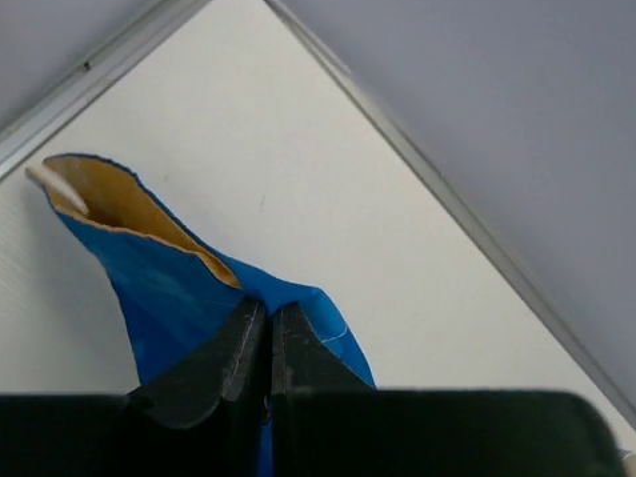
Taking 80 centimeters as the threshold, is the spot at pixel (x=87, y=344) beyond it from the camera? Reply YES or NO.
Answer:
NO
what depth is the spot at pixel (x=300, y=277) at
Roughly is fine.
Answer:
59 centimeters
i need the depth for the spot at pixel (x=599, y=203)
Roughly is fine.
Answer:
62 centimeters
